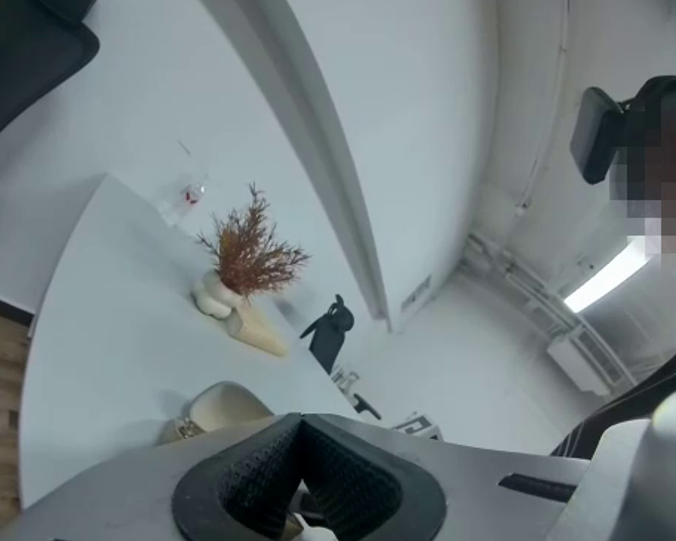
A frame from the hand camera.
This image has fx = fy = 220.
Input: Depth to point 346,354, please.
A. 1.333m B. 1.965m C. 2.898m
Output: C
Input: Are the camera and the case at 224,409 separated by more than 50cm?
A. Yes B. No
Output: B
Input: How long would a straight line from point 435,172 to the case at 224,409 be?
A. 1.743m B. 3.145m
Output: A
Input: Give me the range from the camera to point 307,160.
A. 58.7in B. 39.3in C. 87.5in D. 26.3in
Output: B
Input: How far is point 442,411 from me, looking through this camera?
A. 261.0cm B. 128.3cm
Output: A
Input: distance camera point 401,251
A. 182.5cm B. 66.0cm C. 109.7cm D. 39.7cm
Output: A
